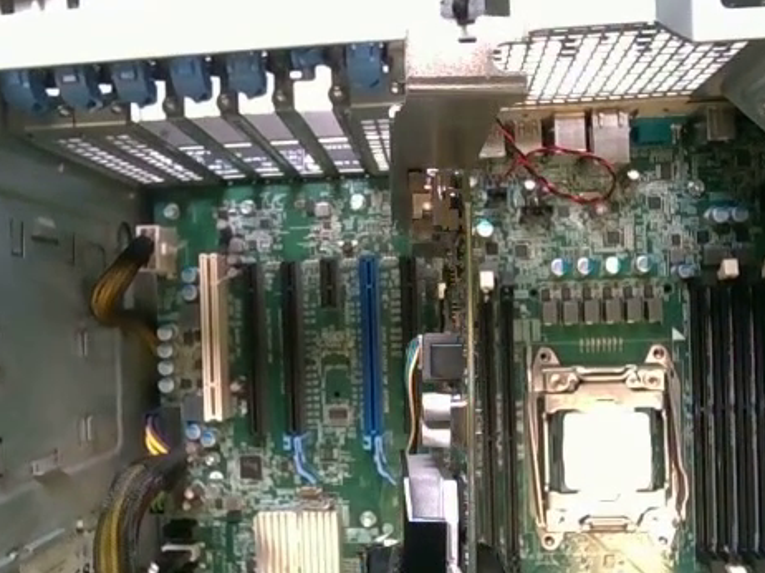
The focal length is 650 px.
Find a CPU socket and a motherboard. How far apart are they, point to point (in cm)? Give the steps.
CPU socket: pixel (605, 423), depth ≈ 32.1 cm
Motherboard: pixel (631, 464), depth ≈ 32.0 cm
Difference in the image plane ≈ 2.4 cm
Depth difference = 32.1 − 32.0 = 0.1 cm
Straight-line distance = √(difference in the image plane² + depth difference²) = √(2.4² + 0.1²) = 2.4 cm
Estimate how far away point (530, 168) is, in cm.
32.1
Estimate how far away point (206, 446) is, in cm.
33.9
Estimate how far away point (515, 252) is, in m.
0.332
